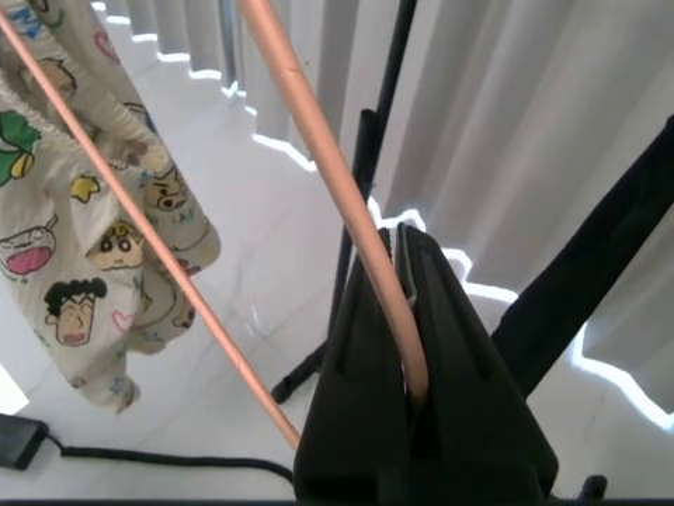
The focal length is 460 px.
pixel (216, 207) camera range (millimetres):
1509
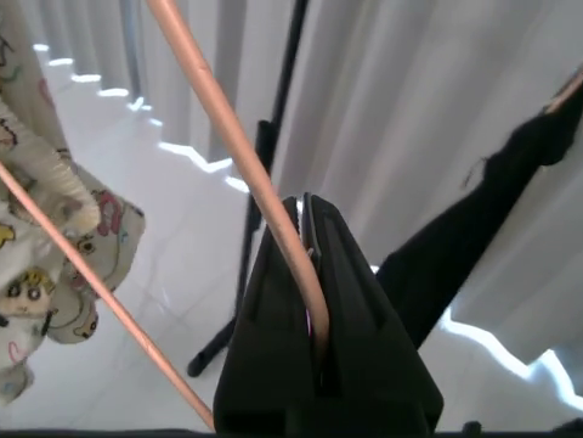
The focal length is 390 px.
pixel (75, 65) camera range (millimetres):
1838
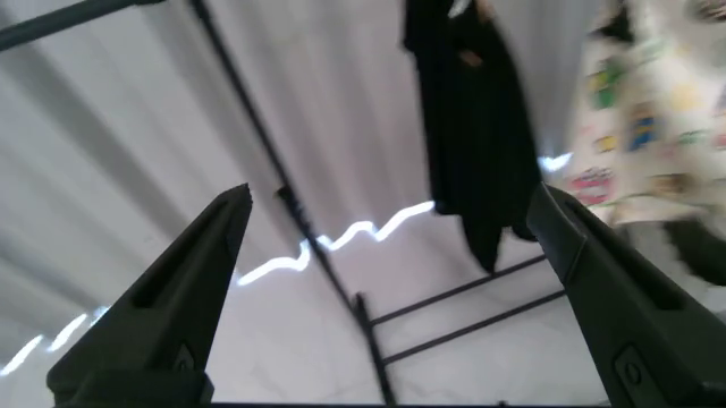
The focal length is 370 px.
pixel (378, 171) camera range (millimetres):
1382
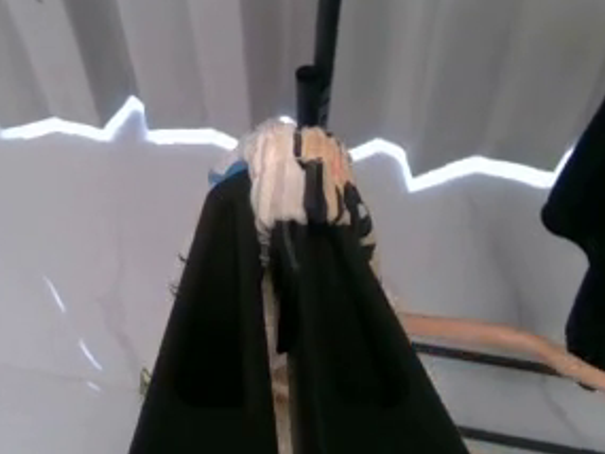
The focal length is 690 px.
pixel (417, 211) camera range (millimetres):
1459
